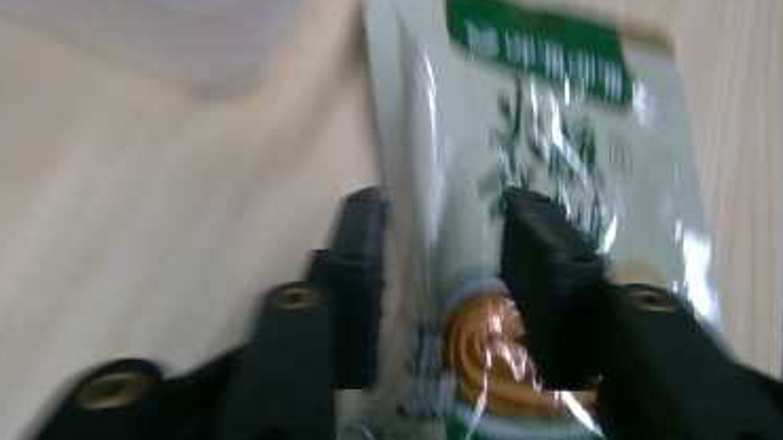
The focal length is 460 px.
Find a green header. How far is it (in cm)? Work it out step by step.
Location: (561, 47)
Edges: (446, 7), (626, 70)
Size in the image = sqrt((626 - 446)^2 + (70 - 7)^2) = 191 px
Physical size: about 7.2 cm
Distance from the camera = focal length * physical size / size in the image = 460 * 7.2 / 191 = 17.3 cm
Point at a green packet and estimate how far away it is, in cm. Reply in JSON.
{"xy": [530, 94], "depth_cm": 15.4}
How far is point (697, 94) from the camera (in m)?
0.182
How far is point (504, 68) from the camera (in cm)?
15.4
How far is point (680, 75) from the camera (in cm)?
18.4
